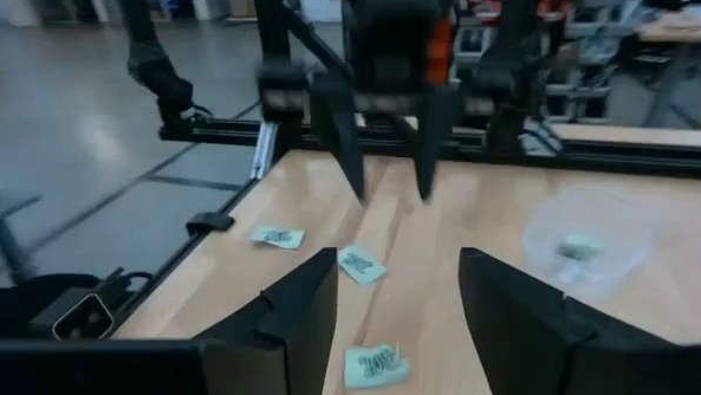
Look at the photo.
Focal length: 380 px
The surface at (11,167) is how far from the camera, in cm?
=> Approximately 270.3 cm
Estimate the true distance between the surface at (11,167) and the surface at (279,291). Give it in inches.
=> Approximately 139.0 in
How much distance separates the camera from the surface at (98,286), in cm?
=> Approximately 35.7 cm
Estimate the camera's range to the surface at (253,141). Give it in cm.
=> Approximately 70.5 cm
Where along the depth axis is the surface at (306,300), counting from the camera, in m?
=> Approximately 0.072 m
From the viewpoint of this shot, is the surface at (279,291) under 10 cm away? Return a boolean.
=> True
